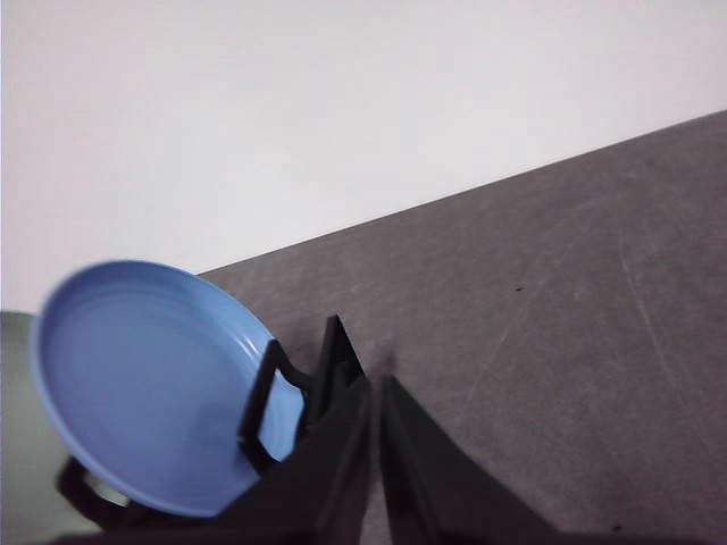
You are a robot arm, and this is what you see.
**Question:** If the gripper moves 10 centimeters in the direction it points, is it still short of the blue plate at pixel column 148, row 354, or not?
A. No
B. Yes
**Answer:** B

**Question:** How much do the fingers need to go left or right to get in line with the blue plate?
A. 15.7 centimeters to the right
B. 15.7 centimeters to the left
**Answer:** B

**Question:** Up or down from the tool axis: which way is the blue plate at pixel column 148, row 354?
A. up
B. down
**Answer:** B

